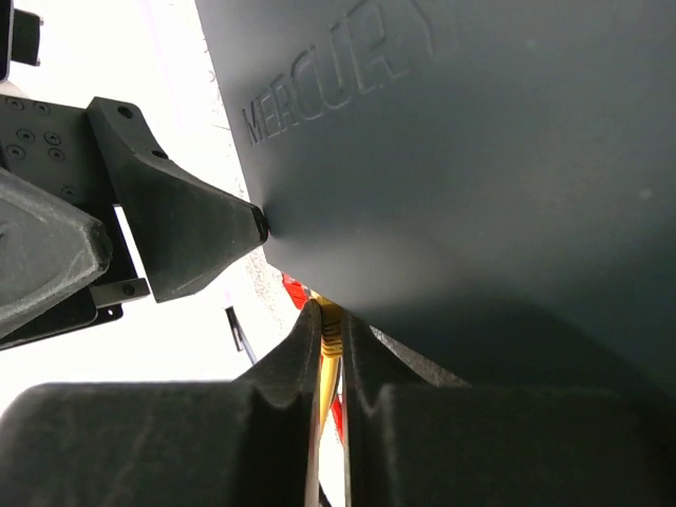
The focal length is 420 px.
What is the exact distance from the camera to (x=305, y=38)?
9.0cm

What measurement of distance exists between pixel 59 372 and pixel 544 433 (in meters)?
0.720

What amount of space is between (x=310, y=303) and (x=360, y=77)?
3.12 inches

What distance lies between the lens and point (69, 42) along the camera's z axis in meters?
0.461

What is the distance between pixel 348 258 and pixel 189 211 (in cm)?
8.6

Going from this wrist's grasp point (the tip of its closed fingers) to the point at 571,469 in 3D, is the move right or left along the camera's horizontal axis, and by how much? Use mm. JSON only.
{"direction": "right", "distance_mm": 18}

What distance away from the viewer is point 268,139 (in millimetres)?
125

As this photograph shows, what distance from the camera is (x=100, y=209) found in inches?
7.37

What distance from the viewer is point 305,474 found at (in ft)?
0.205

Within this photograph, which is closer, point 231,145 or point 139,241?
point 139,241

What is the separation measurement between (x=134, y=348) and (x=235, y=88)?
61.0 cm

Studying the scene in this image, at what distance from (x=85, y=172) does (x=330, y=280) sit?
13.8cm

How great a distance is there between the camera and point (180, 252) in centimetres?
16.9

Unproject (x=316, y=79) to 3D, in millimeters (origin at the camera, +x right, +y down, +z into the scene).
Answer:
(-5, -40, 92)

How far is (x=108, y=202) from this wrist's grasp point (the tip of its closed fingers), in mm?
122

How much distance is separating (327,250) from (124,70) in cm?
51.2

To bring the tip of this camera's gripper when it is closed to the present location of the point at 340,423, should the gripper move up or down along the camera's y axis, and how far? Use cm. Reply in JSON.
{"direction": "down", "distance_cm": 7.7}

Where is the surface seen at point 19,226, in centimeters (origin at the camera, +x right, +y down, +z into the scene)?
(-8.4, -0.8, 10.8)

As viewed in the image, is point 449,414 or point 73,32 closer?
point 449,414

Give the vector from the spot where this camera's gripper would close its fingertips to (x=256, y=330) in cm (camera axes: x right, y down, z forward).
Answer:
(-9.2, 6.2, 32.3)

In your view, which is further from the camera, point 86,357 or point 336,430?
point 86,357

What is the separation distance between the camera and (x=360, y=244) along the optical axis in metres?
0.096

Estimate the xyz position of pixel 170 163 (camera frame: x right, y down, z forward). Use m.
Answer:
(-0.074, -0.042, 0.182)

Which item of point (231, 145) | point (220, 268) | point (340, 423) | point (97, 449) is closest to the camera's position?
point (97, 449)

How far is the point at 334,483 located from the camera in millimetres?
324

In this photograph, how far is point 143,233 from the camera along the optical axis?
0.181 m

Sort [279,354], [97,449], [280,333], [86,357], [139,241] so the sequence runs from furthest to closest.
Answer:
[86,357]
[280,333]
[139,241]
[279,354]
[97,449]
